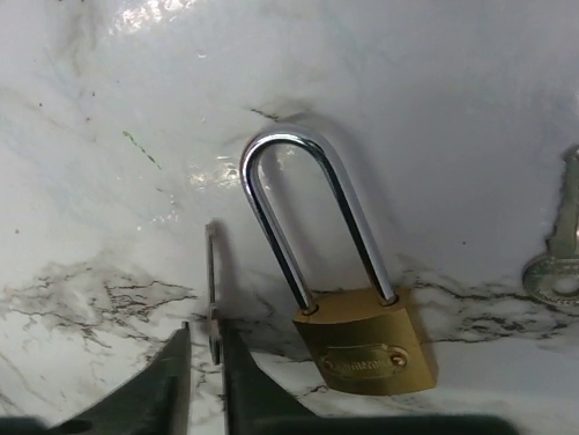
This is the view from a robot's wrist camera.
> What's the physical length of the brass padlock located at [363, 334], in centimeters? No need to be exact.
7
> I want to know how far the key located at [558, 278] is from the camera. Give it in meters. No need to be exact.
0.09
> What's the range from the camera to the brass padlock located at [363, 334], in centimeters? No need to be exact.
11
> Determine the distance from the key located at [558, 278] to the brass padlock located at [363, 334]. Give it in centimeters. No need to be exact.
4
